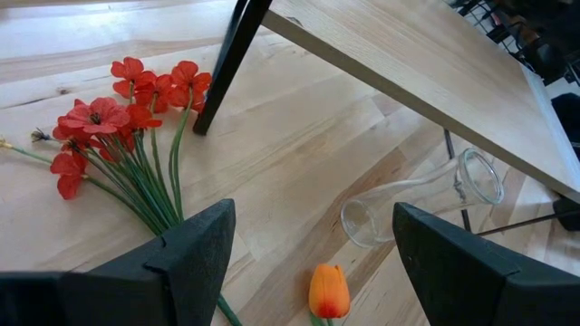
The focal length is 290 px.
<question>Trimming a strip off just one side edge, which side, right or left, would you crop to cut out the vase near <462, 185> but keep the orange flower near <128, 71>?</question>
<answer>right</answer>
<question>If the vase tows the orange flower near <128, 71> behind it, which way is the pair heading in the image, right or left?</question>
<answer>right</answer>
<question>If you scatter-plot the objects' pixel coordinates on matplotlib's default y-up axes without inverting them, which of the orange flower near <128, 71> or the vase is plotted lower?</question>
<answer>the orange flower</answer>
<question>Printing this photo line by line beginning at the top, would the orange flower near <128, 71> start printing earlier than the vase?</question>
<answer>yes</answer>
